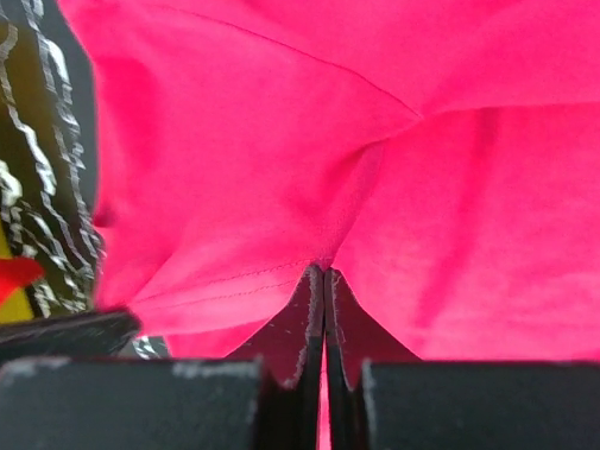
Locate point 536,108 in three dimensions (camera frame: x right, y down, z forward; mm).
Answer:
(99, -49, 187)

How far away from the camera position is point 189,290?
0.230m

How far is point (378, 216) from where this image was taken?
0.239 m

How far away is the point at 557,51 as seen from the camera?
174 millimetres

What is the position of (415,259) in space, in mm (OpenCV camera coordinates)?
(60, 18, 239)

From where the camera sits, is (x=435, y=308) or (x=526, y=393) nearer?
(x=526, y=393)

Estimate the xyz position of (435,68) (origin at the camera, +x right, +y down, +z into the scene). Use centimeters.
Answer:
(5.9, -6.8, 19.8)

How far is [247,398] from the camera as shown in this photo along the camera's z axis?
0.112 feet

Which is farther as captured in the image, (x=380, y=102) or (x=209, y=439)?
(x=380, y=102)

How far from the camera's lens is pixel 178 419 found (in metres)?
0.032

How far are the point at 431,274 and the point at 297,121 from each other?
4.11 inches

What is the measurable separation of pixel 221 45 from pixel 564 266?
0.654 feet

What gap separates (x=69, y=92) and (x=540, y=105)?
0.288m

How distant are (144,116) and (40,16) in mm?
107

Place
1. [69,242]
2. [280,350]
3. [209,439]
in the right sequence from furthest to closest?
1. [69,242]
2. [280,350]
3. [209,439]

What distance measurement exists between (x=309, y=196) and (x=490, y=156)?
88 mm

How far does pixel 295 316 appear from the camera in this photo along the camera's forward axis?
10.3cm

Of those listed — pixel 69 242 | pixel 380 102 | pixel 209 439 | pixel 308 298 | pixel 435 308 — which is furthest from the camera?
pixel 69 242

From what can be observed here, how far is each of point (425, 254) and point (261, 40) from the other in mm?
135

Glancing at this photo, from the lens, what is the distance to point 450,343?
0.806 ft

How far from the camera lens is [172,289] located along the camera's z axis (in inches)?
9.16

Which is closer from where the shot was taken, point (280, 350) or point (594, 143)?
point (280, 350)

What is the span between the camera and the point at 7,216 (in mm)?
404
